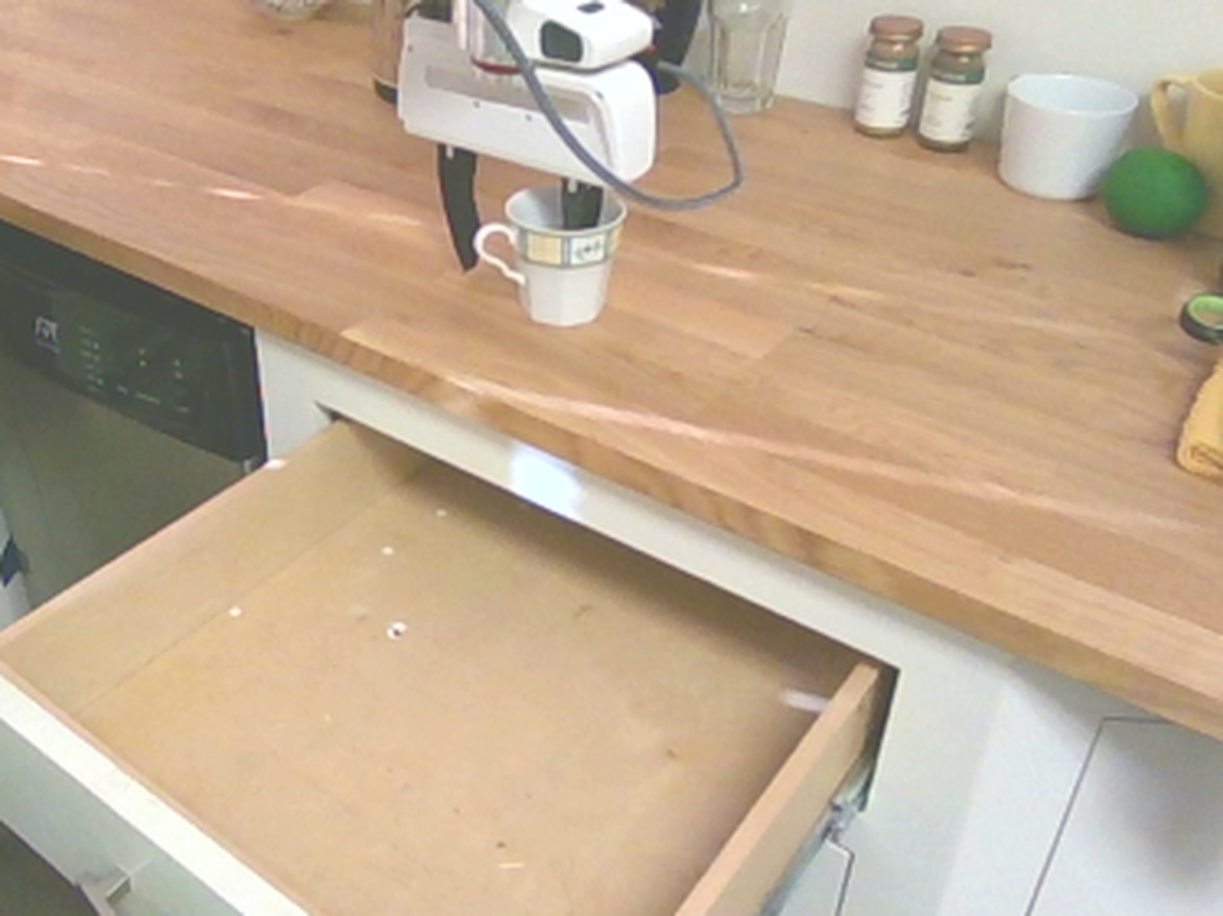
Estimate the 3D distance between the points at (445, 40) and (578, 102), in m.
0.114
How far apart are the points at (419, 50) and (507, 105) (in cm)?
8.1
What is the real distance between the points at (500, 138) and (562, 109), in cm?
5.7
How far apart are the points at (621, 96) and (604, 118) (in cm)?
1.9
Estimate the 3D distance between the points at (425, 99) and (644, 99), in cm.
17.0
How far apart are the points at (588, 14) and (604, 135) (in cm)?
7.4
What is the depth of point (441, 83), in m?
0.884
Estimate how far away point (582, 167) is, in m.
0.828
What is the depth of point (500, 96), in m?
0.854
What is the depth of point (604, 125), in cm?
80.0
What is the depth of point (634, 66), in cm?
79.9
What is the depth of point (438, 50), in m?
0.870
